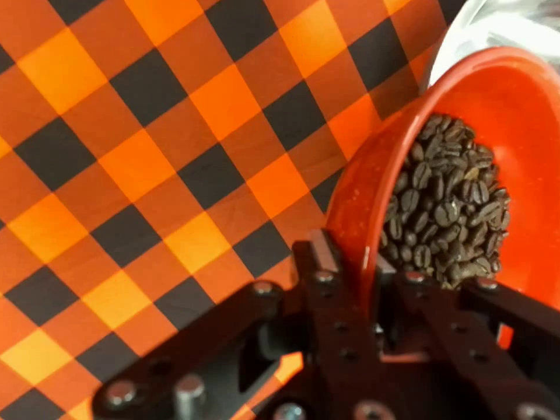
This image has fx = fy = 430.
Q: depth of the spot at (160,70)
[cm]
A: approximately 29.5 centimetres
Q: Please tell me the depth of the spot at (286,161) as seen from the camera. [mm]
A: approximately 346 millimetres
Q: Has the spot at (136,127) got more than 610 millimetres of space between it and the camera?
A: no
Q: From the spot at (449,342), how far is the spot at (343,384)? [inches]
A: approximately 1.2 inches
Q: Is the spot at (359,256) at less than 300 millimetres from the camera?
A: yes
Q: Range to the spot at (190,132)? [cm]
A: approximately 31.6 centimetres
